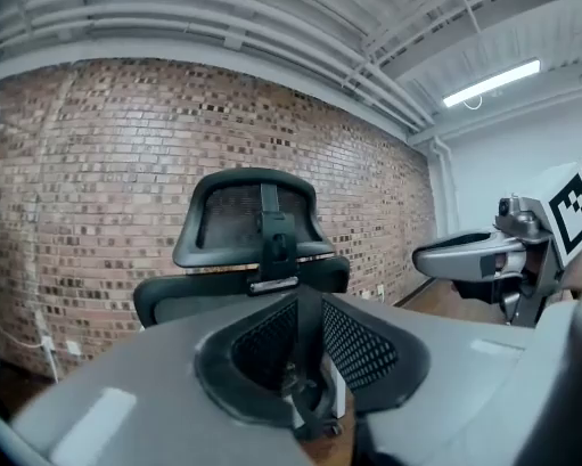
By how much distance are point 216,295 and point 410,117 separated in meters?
2.749

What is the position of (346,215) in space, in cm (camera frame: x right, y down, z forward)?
(49.9, -14.9, 147.6)

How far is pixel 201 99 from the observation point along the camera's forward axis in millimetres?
930

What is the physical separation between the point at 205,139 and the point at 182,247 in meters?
0.995

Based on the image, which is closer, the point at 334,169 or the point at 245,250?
the point at 245,250

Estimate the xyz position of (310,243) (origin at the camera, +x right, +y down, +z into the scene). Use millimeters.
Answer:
(44, 24, 390)

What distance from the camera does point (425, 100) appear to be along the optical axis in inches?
64.47

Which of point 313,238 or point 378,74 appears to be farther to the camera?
point 378,74

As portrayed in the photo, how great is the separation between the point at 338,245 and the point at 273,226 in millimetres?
1223

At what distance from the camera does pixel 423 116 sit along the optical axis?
5.245 ft

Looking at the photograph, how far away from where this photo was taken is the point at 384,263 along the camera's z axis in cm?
171.2

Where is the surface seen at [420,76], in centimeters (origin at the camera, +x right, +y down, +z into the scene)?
(160.9, -196.3, 126.3)

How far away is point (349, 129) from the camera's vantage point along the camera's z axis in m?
1.536

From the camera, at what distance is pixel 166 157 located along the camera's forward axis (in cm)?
87.5

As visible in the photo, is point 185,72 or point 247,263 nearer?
point 247,263

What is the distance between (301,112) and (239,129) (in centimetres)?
60.1

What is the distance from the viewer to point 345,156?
4.914 feet

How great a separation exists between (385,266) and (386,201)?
0.747m

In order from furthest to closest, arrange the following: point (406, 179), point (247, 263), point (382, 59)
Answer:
point (406, 179), point (382, 59), point (247, 263)

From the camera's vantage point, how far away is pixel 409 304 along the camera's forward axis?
1839 mm

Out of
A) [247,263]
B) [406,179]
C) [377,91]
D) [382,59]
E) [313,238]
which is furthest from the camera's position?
[406,179]

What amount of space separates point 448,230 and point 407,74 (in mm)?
2404

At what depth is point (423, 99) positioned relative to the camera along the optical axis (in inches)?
64.23
